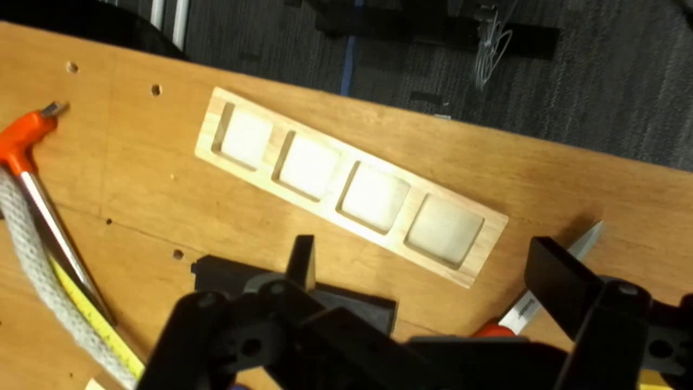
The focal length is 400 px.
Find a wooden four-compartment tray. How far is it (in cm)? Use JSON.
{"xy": [398, 238], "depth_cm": 27.1}
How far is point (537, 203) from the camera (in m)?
0.252
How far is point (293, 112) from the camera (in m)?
0.284
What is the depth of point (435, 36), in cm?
106.7
